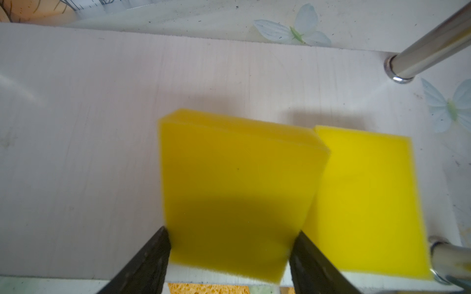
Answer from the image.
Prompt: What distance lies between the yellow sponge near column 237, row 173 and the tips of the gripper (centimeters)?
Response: 4.5 cm

